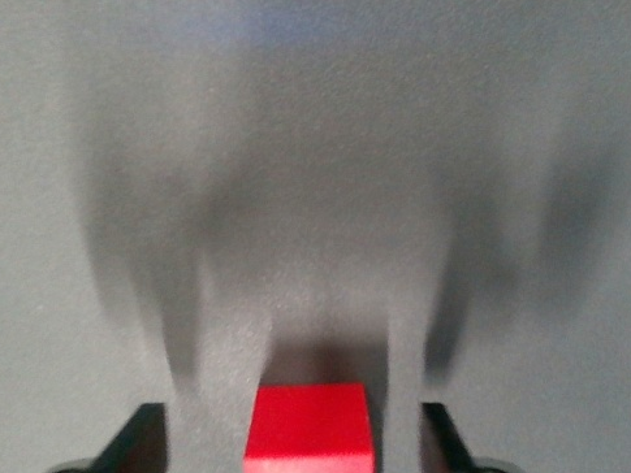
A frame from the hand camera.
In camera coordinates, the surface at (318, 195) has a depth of 134 mm.
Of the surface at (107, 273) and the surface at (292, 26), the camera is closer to the surface at (292, 26).
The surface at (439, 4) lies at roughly 119 mm from the camera.
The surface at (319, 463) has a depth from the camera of 127 mm.
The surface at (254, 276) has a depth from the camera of 142 mm.
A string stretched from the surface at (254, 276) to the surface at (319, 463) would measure 53 mm.
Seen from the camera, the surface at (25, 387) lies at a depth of 157 mm.
